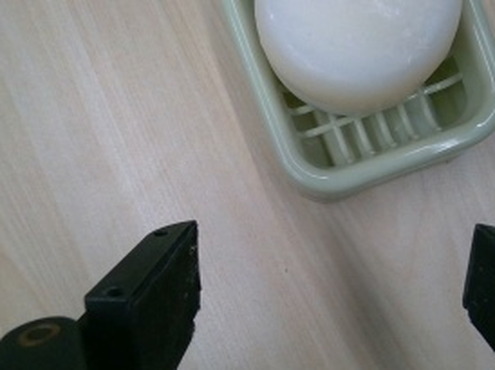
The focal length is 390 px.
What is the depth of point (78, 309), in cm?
17.7
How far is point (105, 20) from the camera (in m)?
0.178
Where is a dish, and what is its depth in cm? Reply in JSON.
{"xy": [380, 170], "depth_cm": 13.6}
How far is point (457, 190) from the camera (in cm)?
16.7
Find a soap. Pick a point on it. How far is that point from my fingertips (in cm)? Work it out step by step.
Where the fingertips would meet: at (324, 246), depth ≈ 11.2 cm
Soap: at (358, 46), depth ≈ 11.8 cm
Ahead = object depth - fingertip depth = 11.8 - 11.2 = 0.6 cm
Right of the fingertips ≈ 1.1 cm
Down from the fingertips ≈ -6.0 cm
Straight-line distance = sqrt(ahead^2 + right^2 + down^2) = sqrt(0.6^2 + 1.1^2 + (-6.0)^2) = 6.1 cm
